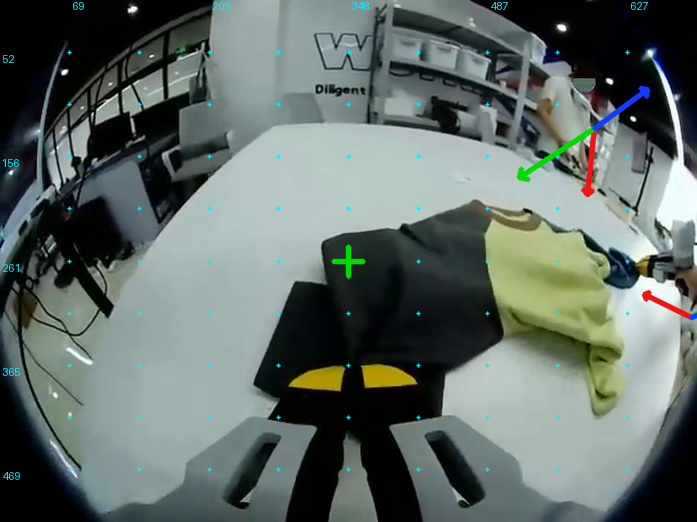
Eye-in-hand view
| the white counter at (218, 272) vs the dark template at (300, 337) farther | The white counter. |
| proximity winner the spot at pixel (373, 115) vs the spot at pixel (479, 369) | The spot at pixel (479, 369). |
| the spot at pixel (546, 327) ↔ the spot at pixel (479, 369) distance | 2.8 inches. |
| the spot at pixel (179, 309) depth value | 5.6 inches. |
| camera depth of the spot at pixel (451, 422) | 2.1 inches. |
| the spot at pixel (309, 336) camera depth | 5.1 inches. |
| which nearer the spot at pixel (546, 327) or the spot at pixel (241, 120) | The spot at pixel (546, 327). |
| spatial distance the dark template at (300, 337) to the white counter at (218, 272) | 4.1 inches. |
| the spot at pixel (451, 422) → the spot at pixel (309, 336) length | 3.7 inches. |
